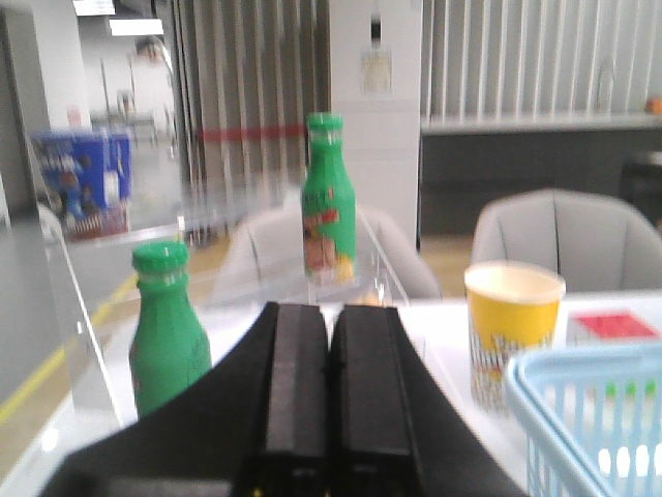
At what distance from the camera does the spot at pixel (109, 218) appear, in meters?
~0.491 m
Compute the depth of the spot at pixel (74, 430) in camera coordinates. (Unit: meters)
~0.654 m
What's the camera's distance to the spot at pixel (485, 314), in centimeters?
~62.5 cm
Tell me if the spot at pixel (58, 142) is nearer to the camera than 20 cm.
Nope
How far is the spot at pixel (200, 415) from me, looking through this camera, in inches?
~2.9 in
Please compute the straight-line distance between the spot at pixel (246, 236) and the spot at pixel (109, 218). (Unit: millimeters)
~624 mm
